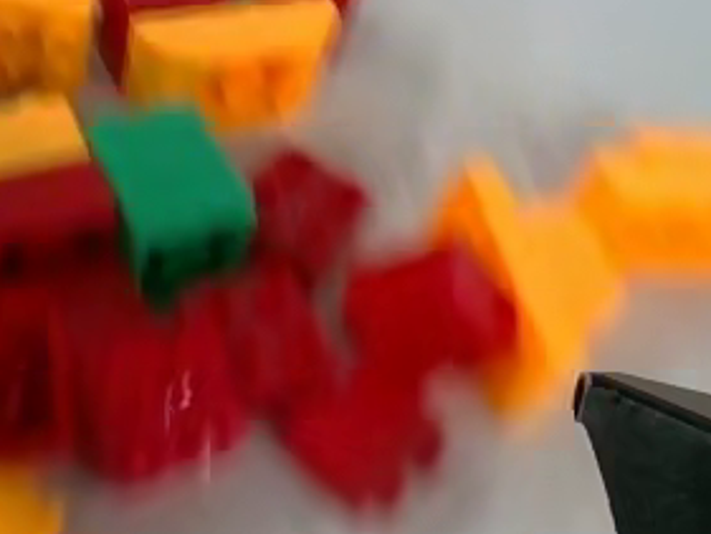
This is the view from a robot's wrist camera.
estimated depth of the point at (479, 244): 10 in
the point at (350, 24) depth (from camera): 13 in
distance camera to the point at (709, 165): 11 in
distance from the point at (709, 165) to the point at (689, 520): 8 in
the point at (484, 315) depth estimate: 9 in
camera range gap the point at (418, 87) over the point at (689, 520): 9 in
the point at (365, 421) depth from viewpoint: 9 in
